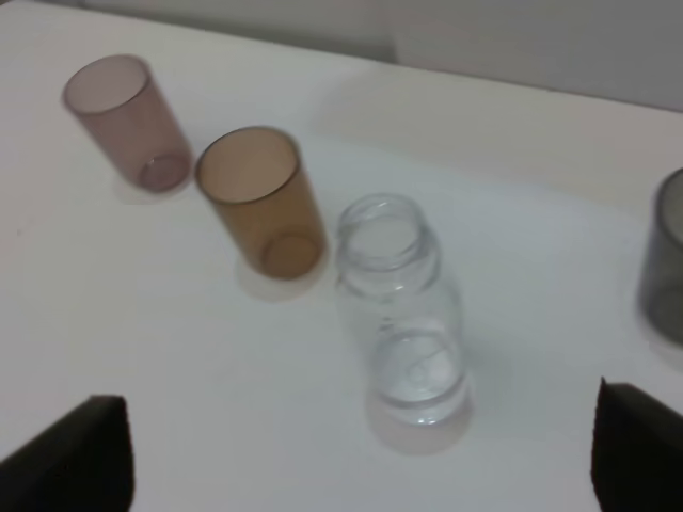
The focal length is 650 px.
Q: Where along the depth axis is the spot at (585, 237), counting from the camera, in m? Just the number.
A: 0.509
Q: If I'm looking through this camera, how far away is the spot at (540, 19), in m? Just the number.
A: 0.559
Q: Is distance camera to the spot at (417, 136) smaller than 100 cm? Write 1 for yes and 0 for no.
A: 1
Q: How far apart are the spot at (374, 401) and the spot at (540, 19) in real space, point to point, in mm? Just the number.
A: 356
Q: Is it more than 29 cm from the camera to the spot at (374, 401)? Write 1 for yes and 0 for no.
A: 1
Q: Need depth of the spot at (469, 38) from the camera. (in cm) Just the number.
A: 61.1
